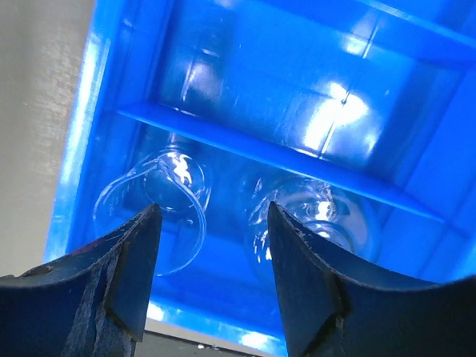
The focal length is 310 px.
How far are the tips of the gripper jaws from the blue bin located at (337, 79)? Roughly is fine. around 123 millimeters
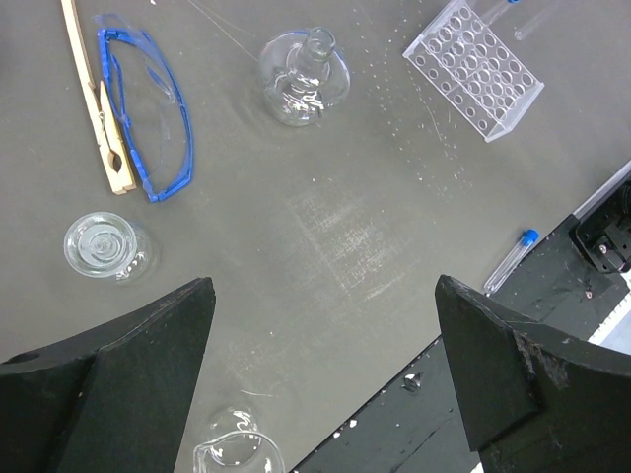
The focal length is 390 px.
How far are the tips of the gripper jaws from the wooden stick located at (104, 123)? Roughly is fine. around 255 millimeters
